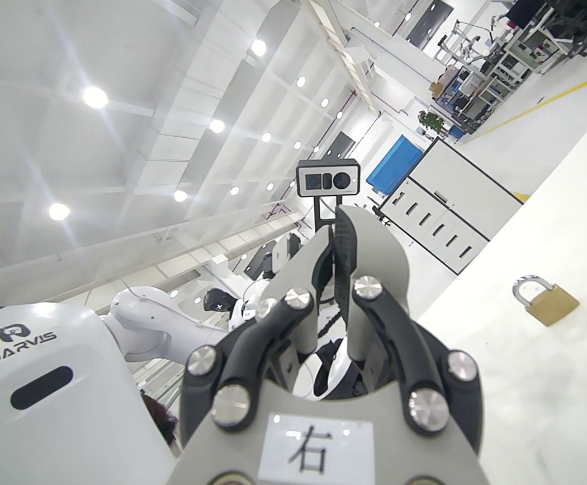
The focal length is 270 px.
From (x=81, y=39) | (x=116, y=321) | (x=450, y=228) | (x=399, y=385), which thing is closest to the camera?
(x=399, y=385)

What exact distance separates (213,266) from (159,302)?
191.38 inches

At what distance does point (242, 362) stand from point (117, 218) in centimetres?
450.9

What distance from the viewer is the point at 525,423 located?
228 millimetres

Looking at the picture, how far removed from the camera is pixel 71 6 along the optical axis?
2066 mm

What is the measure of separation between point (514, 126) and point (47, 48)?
208.44 inches

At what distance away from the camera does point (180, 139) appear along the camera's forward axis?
363.1cm

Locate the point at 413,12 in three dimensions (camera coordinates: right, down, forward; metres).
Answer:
(2.570, -4.958, 5.118)

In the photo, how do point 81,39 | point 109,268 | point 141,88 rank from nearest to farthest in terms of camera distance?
point 81,39, point 141,88, point 109,268

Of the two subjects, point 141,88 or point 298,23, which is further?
point 298,23

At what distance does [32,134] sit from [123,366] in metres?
3.29

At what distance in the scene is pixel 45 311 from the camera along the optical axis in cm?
41.8

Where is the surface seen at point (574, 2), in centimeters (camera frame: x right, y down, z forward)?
(323.8, -277.2, 233.4)

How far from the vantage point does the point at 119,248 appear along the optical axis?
415.4 centimetres

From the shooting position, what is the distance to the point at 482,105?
4613 millimetres

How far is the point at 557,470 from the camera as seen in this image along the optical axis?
17.6 cm

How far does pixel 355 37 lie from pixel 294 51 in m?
1.16

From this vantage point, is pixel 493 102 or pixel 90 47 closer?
pixel 90 47

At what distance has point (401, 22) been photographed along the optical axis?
5.19m

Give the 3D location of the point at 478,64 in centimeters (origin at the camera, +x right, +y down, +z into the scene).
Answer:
(343.4, -328.8, 436.6)

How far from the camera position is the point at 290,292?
0.09m

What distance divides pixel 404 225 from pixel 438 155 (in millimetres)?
580

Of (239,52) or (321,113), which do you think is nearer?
(239,52)
